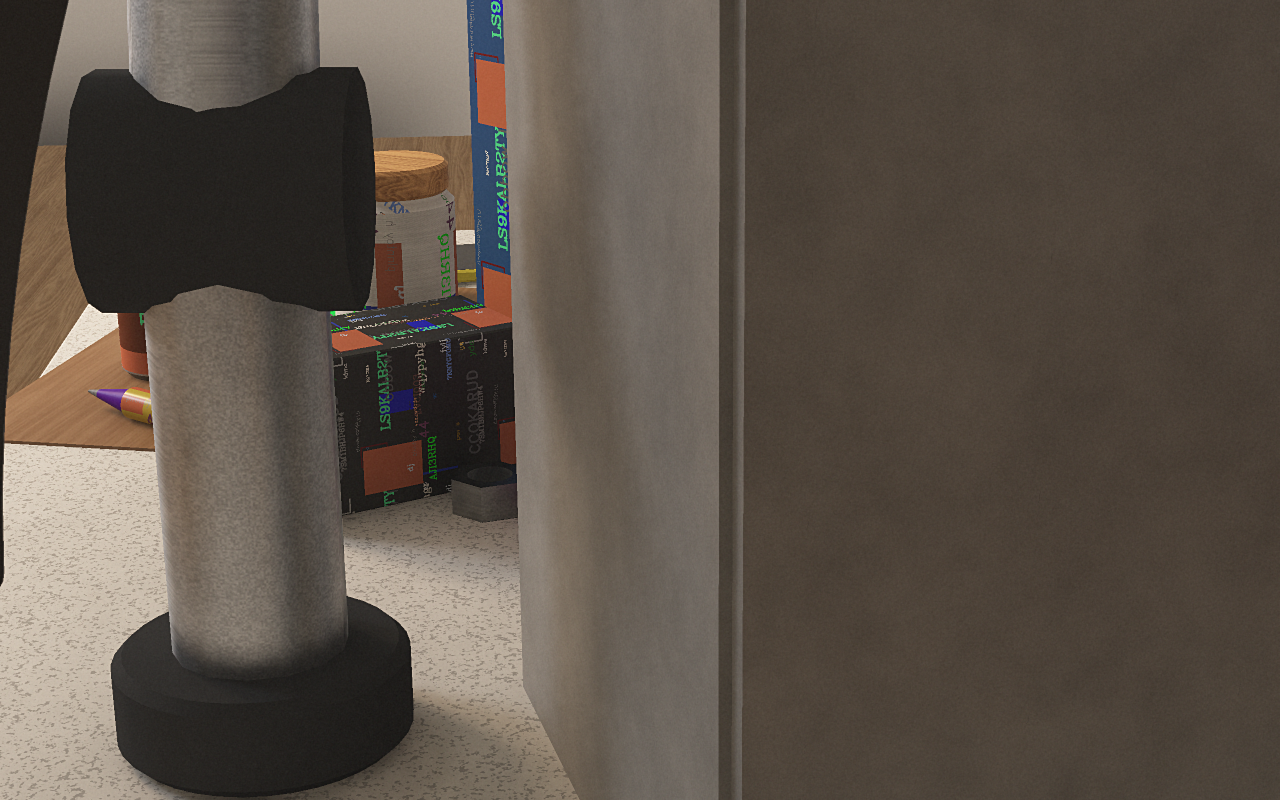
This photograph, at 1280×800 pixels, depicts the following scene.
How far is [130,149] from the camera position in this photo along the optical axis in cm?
66.3

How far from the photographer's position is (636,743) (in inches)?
24.56

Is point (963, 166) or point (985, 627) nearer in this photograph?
point (963, 166)

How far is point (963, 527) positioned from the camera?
0.526 meters

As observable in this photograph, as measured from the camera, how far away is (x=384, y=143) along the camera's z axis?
5598 mm

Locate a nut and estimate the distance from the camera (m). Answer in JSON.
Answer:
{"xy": [485, 491], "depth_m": 0.955}

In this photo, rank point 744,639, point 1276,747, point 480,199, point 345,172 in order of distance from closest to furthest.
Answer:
point 744,639 → point 1276,747 → point 345,172 → point 480,199

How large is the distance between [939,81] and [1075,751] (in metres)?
0.184

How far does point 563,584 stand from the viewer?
0.706 metres

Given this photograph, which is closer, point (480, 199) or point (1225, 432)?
point (1225, 432)

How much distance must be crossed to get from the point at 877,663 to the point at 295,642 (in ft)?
0.862

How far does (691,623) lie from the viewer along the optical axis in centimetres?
55.1

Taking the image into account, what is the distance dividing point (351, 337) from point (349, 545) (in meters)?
0.101

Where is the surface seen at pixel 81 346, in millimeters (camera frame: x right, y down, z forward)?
(-327, -31, 1238)

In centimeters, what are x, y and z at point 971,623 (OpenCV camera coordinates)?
(8.4, 5.7, 53.5)

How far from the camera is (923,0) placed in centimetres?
48.2

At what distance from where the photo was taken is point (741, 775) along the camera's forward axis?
0.531 meters

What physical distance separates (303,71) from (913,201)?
26.2cm
